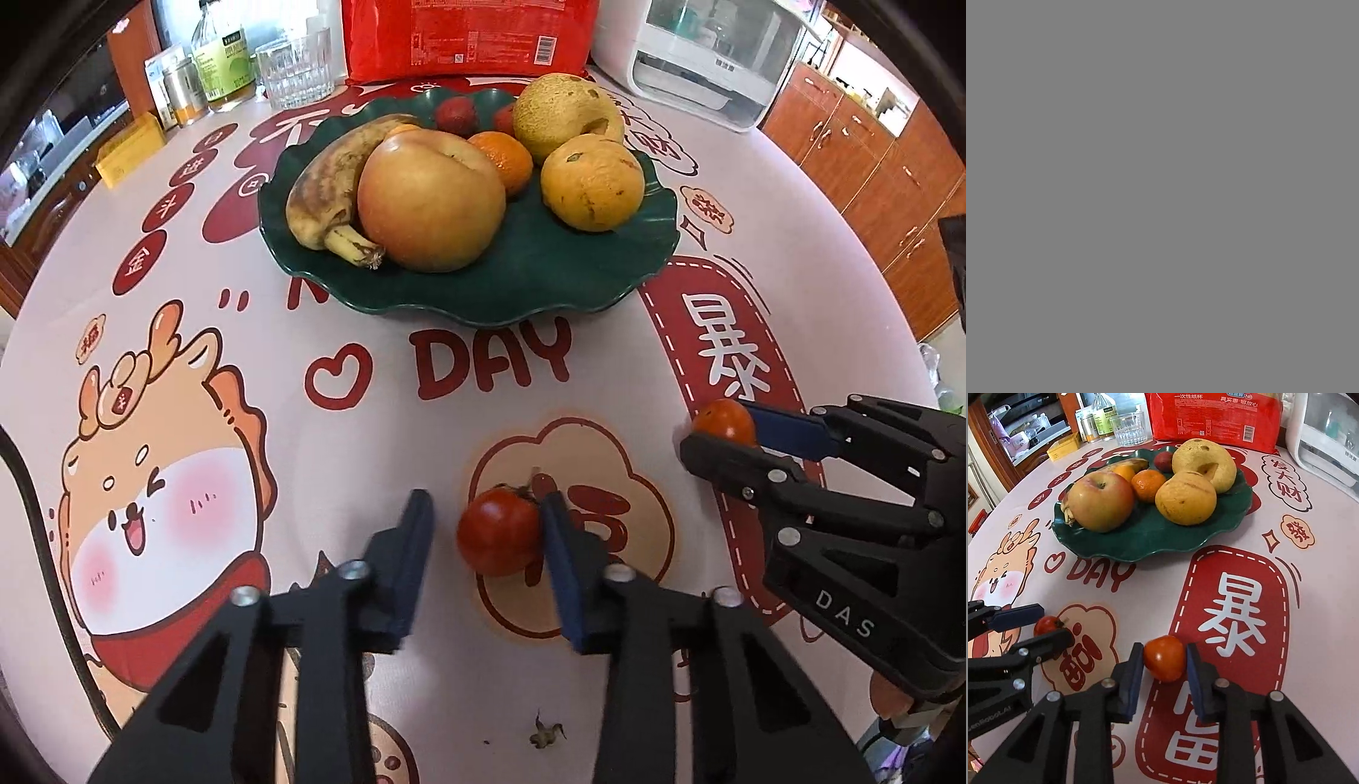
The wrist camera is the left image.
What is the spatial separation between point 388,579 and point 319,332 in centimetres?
11.6

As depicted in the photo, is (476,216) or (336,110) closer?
(476,216)

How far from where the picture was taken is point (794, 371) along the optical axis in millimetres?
166

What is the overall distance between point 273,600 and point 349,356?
106 mm

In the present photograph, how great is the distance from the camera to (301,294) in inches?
6.22

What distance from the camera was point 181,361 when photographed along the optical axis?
141mm

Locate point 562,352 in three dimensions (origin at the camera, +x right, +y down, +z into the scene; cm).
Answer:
(3.5, -2.4, 15.5)

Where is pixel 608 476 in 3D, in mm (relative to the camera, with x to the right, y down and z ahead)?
(49, 26, 136)

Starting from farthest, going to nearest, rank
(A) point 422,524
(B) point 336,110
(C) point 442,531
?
(B) point 336,110, (C) point 442,531, (A) point 422,524

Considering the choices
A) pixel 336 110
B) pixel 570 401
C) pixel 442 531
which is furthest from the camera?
pixel 336 110

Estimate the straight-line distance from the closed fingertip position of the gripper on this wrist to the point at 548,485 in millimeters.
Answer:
26

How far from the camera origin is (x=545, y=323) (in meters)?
0.16

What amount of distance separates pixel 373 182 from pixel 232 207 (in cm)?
15.9

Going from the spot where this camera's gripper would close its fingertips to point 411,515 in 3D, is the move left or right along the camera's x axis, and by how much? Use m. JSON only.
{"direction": "left", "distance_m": 0.020}

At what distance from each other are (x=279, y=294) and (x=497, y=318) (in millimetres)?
111

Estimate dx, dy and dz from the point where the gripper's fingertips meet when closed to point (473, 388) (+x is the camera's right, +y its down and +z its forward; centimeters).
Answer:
(-0.3, -4.3, 1.5)

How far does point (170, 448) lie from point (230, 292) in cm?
8.7

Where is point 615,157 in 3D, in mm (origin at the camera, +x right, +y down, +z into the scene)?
(64, -119, 137)

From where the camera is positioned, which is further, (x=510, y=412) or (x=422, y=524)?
(x=510, y=412)

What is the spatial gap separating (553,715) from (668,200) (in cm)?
25.9

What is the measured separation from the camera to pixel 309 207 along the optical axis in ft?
0.43

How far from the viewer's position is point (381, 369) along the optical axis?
14.6cm

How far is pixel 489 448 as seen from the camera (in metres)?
0.14

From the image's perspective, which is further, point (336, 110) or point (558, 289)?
point (336, 110)

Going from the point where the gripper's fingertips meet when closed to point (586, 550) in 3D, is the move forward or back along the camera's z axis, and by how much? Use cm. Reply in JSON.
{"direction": "back", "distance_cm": 4.5}

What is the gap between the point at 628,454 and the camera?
140 millimetres

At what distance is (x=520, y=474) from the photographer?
134 mm
